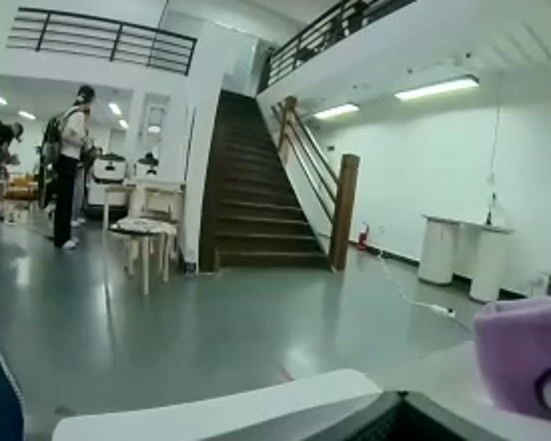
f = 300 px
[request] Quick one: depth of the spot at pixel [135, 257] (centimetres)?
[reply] approximately 293.7 centimetres
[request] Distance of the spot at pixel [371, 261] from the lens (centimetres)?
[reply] approximately 373.3 centimetres
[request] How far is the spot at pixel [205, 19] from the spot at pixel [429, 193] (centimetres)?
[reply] approximately 685.8 centimetres
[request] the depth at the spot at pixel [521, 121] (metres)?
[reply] approximately 2.350 metres
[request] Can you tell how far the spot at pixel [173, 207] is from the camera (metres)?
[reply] approximately 2.986 metres
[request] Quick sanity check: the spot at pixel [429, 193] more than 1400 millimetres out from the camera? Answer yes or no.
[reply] yes
